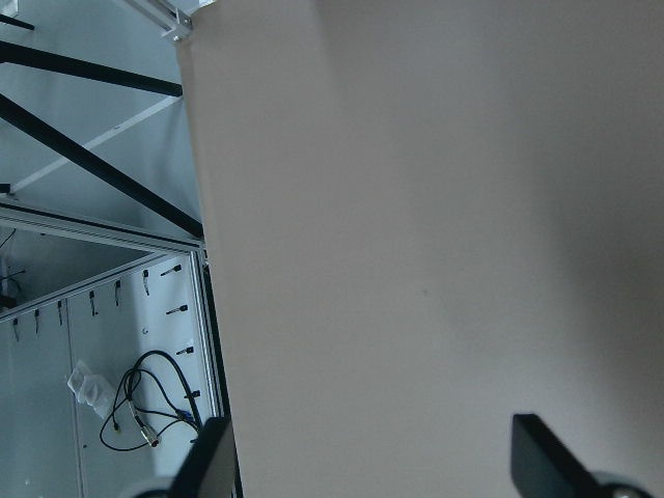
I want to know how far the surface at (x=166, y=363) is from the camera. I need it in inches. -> around 58.8 in
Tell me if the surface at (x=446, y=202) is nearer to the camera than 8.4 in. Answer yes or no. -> no
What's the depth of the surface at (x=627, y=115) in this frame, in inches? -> around 17.0 in
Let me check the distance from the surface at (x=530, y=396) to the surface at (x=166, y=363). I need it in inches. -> around 50.8 in
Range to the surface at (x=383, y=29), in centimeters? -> around 53.6 cm
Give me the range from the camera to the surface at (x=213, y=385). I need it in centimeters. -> around 139.4 cm
